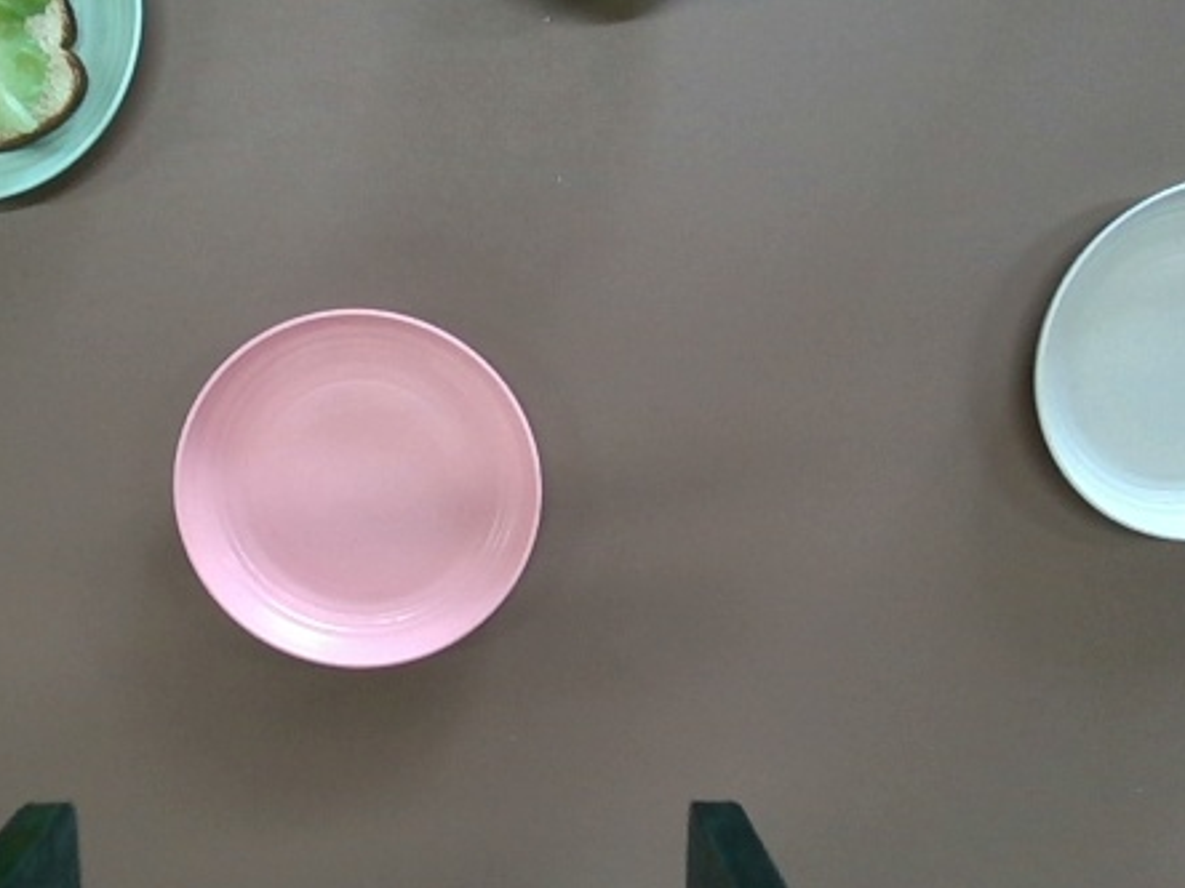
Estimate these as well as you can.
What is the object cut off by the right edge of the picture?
It is an empty, pale round plate.
what depth is the pink plate at pixel (358, 486) at
58.2 centimetres
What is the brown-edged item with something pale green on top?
It is a slice of bread with a green topping.
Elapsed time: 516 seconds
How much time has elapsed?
516 seconds
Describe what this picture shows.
A top-down view of a brownish-grey surface with an empty pink plate, part of a pale plate on the right, part of a teal plate holding bread with a green topping, and dark gripper fingers at the bottom.
